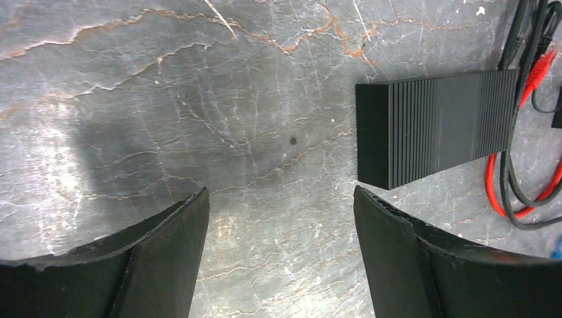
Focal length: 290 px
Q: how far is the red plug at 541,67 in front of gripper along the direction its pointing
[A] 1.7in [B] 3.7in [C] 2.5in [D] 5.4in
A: D
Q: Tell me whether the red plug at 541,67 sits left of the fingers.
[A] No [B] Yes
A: A
